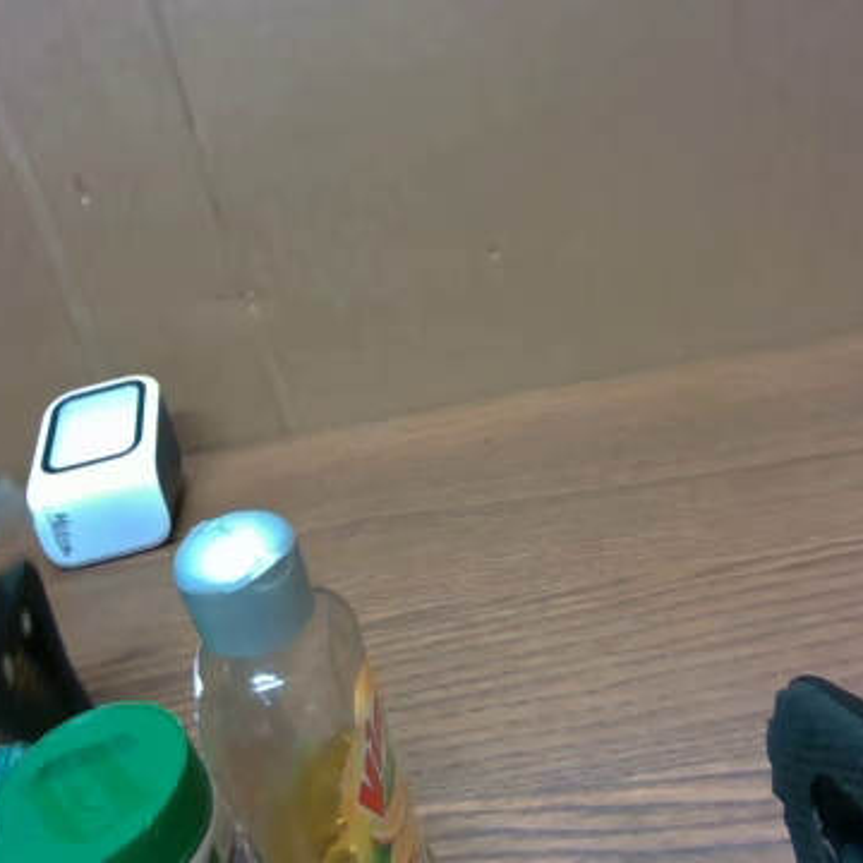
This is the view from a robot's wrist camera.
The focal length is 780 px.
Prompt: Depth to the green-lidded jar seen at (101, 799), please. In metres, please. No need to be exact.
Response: around 0.23 m

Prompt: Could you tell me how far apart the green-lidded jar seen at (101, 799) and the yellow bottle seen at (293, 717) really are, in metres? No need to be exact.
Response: around 0.08 m

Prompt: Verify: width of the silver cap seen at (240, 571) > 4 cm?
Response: no

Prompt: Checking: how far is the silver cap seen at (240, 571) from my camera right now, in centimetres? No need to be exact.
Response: around 18 cm

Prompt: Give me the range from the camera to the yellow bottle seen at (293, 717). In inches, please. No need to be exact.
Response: around 8 in

